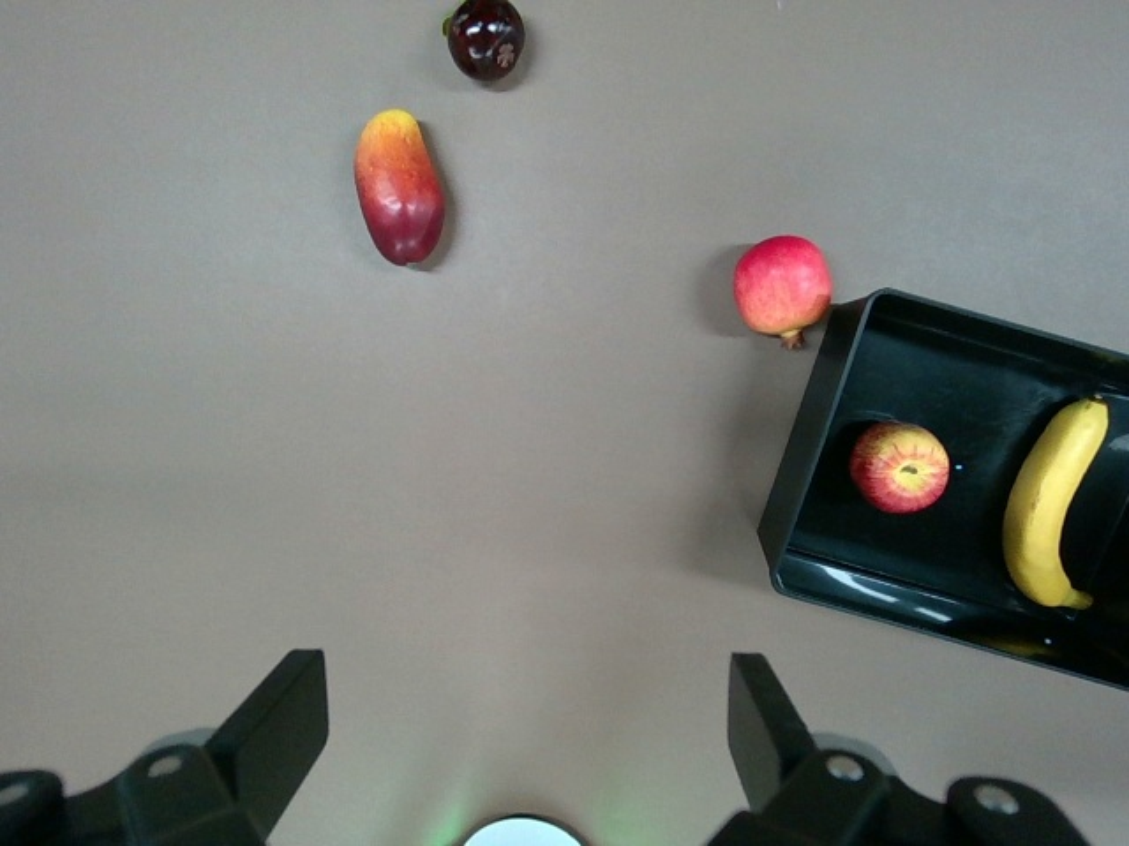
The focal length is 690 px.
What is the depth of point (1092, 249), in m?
0.57
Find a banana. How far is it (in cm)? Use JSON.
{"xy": [1050, 503], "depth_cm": 56.6}
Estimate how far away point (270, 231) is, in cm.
60.2
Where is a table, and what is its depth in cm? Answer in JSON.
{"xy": [531, 707], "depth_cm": 67.1}
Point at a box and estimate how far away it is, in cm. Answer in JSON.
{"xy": [807, 462], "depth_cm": 52.8}
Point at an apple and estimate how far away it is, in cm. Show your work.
Location: (900, 466)
Endpoints: (899, 423), (899, 513)
Size in the image = 513 − 423 = 90 px
Actual size ≈ 7.3 cm
Distance = focal length × actual size ÷ size in the image = 690 × 7.3 ÷ 90 = 56.0 cm
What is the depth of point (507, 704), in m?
0.67
